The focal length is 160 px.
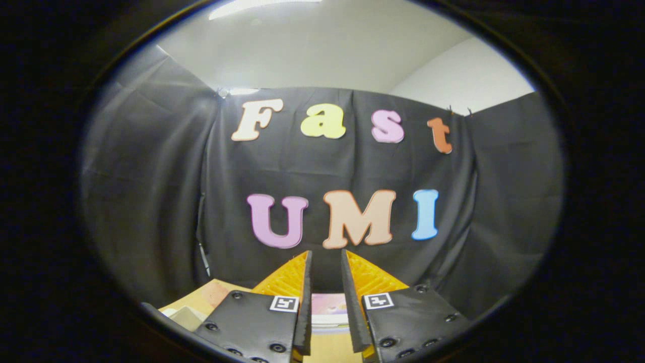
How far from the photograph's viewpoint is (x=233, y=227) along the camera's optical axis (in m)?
0.79

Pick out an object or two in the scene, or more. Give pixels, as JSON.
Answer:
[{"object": "black cloth wall", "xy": [151, 201]}, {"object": "ceiling strip lamp", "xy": [262, 7]}, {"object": "white ceiling", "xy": [322, 50]}]

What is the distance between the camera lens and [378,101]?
0.93m

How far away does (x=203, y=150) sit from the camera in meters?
0.80

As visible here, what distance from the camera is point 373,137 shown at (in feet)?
2.87

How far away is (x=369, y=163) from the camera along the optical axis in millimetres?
841

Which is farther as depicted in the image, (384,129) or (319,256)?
(384,129)

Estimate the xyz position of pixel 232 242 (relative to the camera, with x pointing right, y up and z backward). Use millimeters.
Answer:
(-527, -346, -771)

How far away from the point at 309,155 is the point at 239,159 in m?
0.41

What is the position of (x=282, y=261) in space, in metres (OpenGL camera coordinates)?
(-0.229, -0.441, -0.771)

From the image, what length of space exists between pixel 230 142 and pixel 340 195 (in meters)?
0.75

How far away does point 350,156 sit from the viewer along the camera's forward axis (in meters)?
0.84

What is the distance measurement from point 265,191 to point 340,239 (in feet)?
1.55

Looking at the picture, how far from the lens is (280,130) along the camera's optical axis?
2.873 ft

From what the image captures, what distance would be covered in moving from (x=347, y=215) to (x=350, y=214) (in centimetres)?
1.6

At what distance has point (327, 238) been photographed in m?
0.78

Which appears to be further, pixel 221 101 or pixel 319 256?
pixel 221 101
